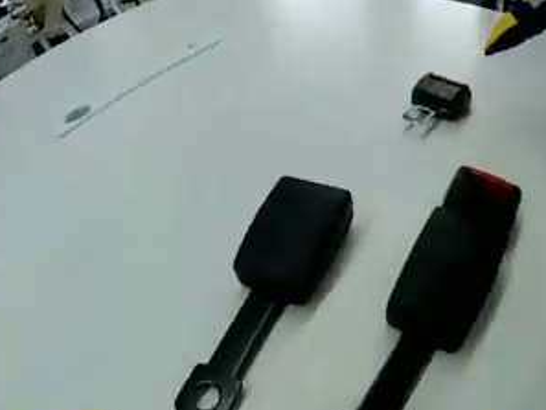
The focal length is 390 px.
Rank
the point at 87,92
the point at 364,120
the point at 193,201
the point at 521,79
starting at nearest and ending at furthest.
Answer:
the point at 193,201 < the point at 364,120 < the point at 521,79 < the point at 87,92

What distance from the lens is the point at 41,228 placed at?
29.7 cm

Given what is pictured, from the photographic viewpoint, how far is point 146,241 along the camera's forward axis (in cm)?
26.8

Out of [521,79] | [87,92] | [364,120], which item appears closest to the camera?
[364,120]

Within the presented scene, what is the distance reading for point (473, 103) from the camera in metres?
0.35

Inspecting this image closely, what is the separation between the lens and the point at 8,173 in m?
0.38

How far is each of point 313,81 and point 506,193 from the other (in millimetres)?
254

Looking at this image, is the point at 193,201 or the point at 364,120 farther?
the point at 364,120

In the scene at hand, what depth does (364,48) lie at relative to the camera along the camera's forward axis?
0.47 metres

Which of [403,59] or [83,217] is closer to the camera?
[83,217]

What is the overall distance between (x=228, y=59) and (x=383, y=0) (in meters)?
0.36

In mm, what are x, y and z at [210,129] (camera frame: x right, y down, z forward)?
(-59, -72, 363)

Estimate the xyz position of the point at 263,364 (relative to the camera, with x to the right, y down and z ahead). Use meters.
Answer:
(-0.005, 0.083, 0.192)

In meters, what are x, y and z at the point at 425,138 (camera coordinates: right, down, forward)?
(0.130, -0.058, 0.313)

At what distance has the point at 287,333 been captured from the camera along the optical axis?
0.20m

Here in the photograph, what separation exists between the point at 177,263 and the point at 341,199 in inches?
4.46

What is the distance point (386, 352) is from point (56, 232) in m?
0.27

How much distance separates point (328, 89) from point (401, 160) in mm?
138

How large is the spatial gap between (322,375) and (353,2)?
66.3 cm

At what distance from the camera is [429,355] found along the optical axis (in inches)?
7.00

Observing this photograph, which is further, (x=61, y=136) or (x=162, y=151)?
(x=61, y=136)

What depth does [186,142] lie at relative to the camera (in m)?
0.35

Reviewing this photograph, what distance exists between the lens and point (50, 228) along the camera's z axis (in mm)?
295
